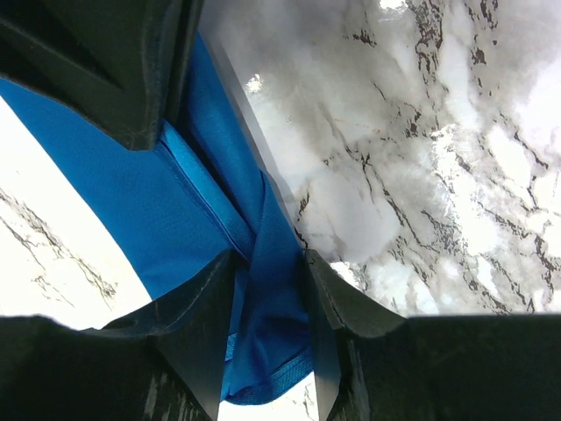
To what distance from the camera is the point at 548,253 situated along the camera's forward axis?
12.7 cm

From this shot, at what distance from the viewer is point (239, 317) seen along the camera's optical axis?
0.481ft

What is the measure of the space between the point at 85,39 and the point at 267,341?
119 millimetres

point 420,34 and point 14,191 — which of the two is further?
point 14,191

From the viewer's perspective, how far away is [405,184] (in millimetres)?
129

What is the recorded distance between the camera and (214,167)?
0.434 feet

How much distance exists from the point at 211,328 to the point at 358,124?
85 mm

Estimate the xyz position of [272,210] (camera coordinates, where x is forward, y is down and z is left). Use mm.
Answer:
(137, -1, 4)

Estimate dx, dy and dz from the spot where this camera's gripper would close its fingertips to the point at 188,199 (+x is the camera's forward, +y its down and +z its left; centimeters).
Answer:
(0.1, -2.5, 3.5)

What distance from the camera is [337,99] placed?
0.402 ft

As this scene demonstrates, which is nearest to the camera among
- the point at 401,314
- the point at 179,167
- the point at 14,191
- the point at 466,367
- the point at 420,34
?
the point at 466,367

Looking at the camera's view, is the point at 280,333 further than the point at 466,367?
Yes

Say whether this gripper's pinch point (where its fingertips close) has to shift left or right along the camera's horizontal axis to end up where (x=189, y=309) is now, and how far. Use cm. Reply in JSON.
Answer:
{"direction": "left", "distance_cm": 1.7}

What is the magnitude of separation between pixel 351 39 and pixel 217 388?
4.77 inches

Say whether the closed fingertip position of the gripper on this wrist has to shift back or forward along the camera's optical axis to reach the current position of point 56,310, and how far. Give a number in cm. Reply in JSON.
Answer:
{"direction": "forward", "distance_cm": 6.5}

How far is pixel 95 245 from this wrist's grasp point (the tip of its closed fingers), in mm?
99

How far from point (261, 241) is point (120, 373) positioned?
0.087 metres

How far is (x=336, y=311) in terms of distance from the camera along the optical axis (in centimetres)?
8.1

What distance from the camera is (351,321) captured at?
74 mm

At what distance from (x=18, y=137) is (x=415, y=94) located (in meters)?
0.180

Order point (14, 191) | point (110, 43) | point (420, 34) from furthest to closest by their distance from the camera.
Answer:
point (14, 191) > point (420, 34) > point (110, 43)

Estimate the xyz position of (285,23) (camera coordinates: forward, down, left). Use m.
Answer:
(0.116, -0.064, -0.001)

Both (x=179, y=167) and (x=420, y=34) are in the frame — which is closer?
(x=420, y=34)

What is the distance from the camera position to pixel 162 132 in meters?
0.121

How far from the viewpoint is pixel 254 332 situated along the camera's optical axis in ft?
0.458

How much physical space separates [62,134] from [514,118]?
0.178 meters

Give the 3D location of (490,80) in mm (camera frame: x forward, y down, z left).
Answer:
(109, -42, -66)
